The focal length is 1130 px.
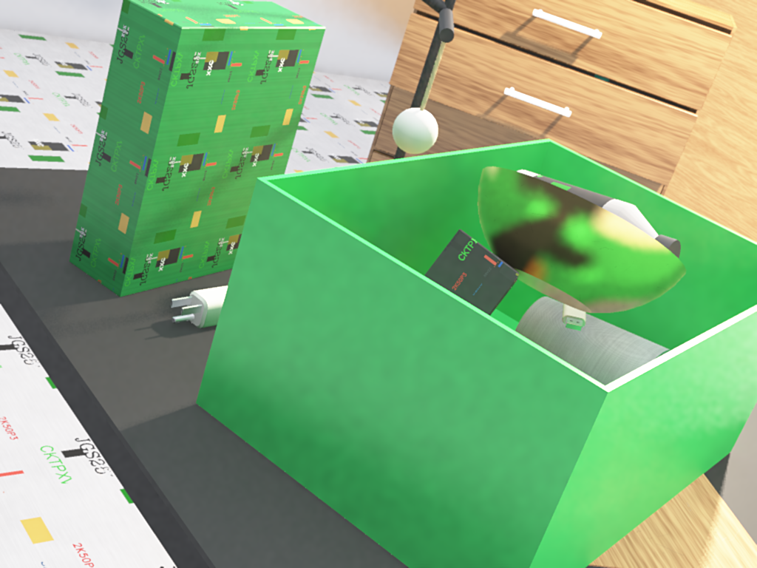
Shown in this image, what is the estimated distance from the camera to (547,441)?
24.07 inches

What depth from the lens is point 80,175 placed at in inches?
41.77

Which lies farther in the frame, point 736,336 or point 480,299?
point 736,336

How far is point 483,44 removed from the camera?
2202 millimetres

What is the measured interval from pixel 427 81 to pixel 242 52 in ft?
0.85

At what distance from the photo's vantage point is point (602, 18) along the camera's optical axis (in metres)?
2.14

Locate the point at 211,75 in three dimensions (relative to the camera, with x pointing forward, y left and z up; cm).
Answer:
(83.7, 12.3, 15.4)

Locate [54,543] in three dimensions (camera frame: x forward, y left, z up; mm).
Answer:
(1522, 436, -348)

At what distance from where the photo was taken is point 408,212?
866 millimetres

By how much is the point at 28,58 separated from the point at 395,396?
2868 millimetres

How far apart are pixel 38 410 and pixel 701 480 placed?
46.60 inches

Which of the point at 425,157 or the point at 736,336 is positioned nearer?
the point at 736,336

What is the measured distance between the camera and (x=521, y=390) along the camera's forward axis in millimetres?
616

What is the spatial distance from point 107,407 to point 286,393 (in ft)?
0.40

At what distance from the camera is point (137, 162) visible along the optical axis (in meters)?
0.84

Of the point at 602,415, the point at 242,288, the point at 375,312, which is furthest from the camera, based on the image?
the point at 242,288

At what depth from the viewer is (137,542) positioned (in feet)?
5.16
